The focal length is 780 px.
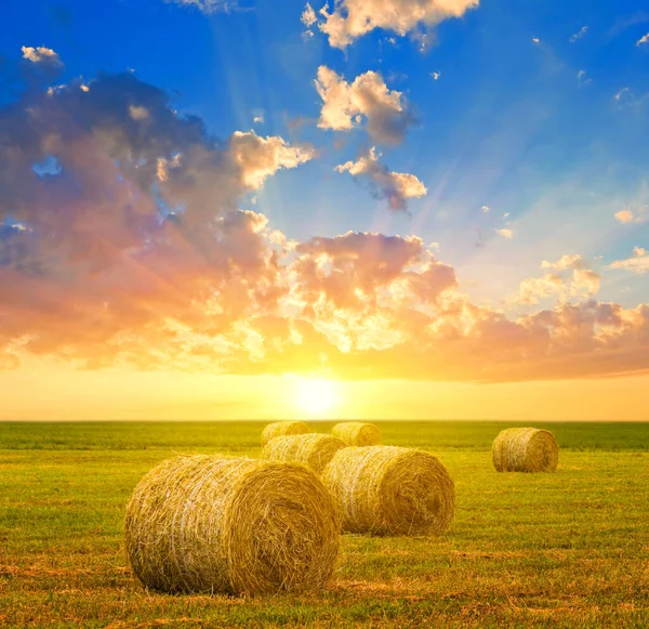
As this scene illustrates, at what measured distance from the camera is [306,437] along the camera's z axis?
2448 centimetres

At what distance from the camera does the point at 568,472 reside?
1231 inches

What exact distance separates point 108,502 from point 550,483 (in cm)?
1465

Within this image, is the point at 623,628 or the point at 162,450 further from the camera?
the point at 162,450

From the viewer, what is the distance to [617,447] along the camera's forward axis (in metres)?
54.2

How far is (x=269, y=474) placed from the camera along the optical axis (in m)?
11.3

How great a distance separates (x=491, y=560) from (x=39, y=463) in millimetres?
28017

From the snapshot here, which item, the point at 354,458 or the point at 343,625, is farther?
the point at 354,458

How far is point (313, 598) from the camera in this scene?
34.0 feet

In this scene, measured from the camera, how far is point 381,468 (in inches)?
661

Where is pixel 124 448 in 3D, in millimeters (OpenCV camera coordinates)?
(-12708, 8541, 49812)

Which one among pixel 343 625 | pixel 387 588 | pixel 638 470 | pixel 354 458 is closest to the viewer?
pixel 343 625

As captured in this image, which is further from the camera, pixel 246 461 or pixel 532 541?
pixel 532 541

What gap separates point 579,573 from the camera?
11.9 metres

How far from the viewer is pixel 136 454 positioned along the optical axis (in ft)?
141

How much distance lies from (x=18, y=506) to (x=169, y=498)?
37.6 feet

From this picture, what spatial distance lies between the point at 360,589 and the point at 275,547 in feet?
4.29

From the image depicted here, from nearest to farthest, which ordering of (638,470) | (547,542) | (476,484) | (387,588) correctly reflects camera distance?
(387,588) → (547,542) → (476,484) → (638,470)

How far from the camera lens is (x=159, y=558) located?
10.4 meters

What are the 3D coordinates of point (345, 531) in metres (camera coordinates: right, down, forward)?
(0.45, 4.58, 16.56)

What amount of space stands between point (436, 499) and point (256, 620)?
8.71 meters

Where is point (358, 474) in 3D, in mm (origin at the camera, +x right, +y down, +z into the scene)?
(731, 3434, 16781)

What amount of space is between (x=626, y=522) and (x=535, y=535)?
3304 millimetres
